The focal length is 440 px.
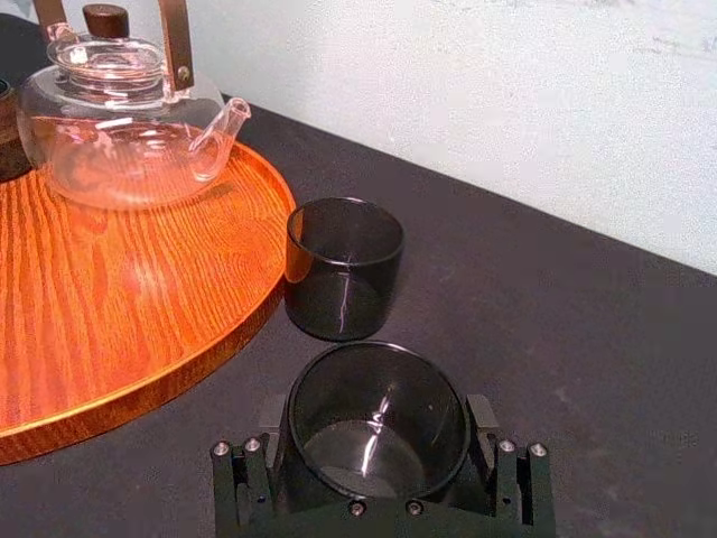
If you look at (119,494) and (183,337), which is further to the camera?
(183,337)

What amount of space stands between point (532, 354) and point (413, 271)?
96mm

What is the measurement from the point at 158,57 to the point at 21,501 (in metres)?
0.273

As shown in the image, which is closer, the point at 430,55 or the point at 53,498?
the point at 53,498

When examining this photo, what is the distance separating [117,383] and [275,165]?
0.254 meters

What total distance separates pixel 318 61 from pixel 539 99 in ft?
0.740

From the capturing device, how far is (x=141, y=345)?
23.3cm

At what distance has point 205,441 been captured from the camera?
20.0 cm

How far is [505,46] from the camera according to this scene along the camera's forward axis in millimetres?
359

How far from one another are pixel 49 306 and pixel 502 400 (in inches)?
10.09

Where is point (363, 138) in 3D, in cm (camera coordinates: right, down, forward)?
(0.3, -14.8, 47.4)

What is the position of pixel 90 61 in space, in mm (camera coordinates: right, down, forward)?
(-177, -141, 286)

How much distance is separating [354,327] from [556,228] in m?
0.227

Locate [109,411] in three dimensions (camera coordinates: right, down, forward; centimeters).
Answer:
(-11.1, 6.0, 19.3)

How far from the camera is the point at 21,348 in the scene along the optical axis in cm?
22.3

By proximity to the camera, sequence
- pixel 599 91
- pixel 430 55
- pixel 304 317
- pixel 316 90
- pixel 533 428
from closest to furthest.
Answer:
1. pixel 533 428
2. pixel 304 317
3. pixel 599 91
4. pixel 430 55
5. pixel 316 90

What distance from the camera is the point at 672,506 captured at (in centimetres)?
20.2

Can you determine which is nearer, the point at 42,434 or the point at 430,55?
the point at 42,434

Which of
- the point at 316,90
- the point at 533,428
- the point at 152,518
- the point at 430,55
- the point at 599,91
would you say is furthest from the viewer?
the point at 316,90

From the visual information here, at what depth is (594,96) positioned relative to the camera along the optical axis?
1.129 ft

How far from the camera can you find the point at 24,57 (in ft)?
1.821

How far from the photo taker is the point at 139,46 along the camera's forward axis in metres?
0.304

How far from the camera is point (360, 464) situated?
0.187 meters
